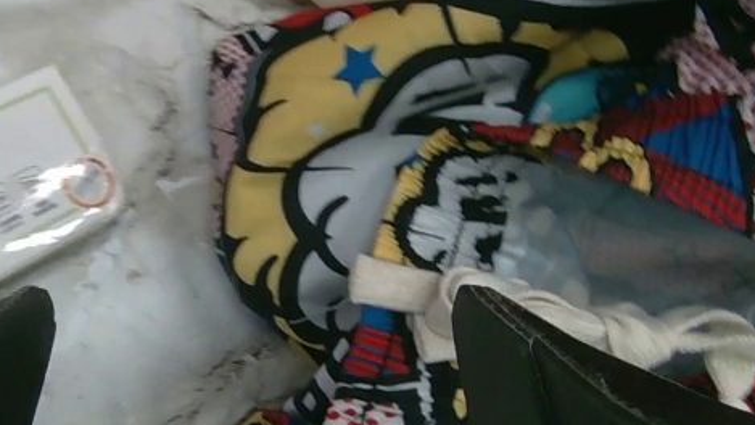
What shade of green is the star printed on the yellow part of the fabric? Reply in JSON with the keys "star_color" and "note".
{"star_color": "blue", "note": "The star on the yellow part is blue, not green."}
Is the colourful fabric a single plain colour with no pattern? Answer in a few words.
No, it has a comic-style print.
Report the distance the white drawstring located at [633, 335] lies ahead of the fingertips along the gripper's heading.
0.017 m
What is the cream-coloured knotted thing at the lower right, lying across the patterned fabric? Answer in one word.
Drawstring
